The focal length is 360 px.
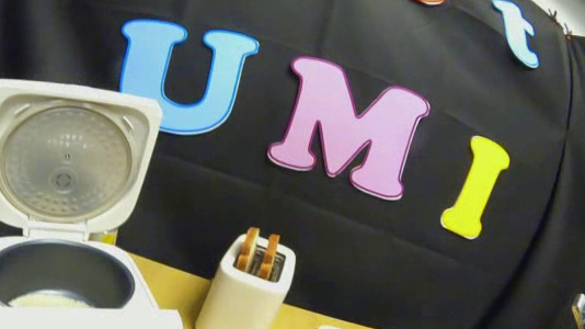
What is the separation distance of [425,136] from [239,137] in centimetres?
46.4

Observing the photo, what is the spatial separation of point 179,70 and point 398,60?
1.743 feet

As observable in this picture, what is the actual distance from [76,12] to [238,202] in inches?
28.23

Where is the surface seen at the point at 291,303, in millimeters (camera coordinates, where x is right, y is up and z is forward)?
(19, -393, 844)

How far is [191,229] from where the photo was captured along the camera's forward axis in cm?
80.7

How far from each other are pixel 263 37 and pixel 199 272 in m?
0.671

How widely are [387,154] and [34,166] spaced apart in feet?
2.421

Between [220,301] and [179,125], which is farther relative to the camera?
[179,125]

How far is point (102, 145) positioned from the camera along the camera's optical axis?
434 millimetres

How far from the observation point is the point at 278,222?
83.1 centimetres

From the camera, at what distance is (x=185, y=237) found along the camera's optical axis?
807 millimetres

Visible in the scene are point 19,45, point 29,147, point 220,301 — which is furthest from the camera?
point 19,45

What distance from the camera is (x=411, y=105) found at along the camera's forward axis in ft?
2.710

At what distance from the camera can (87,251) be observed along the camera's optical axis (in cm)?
42.7

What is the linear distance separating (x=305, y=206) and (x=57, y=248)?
1.849 feet

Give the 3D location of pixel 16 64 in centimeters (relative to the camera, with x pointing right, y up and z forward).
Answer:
(-68.9, 35.9, 70.4)

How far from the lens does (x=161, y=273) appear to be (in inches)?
27.95

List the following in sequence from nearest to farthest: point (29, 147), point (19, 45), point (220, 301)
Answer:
point (29, 147)
point (220, 301)
point (19, 45)

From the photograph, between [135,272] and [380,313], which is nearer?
[135,272]

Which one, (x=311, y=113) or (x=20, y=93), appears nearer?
(x=20, y=93)

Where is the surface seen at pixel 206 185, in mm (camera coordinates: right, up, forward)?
(-202, -57, 806)

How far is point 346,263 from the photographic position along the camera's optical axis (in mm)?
855

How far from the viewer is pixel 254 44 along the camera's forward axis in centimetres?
79.3
